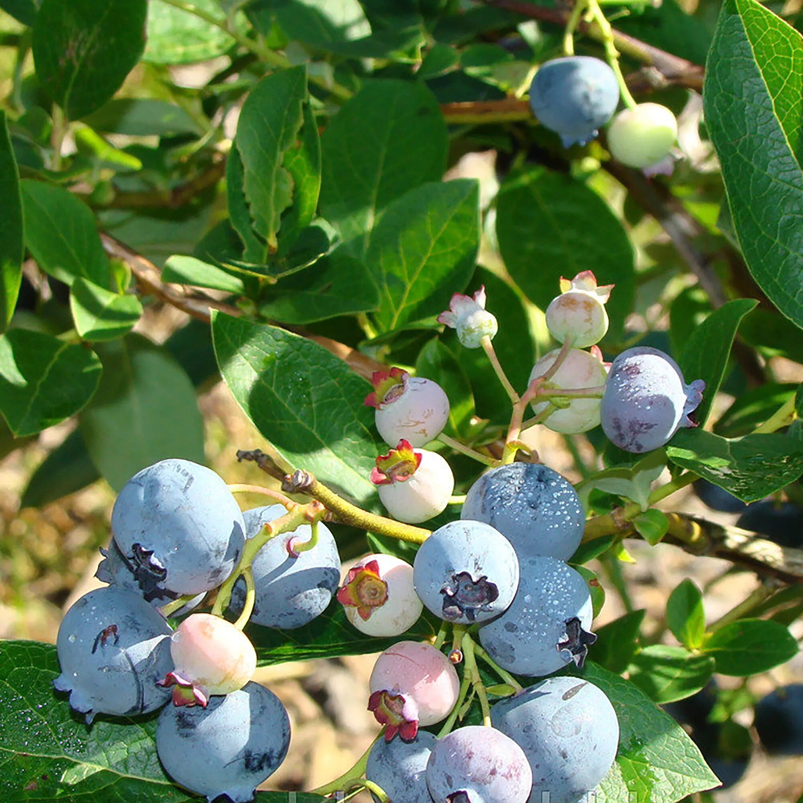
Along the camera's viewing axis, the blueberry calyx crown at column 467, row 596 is 7 in out.
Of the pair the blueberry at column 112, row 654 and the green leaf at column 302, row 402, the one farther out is the green leaf.
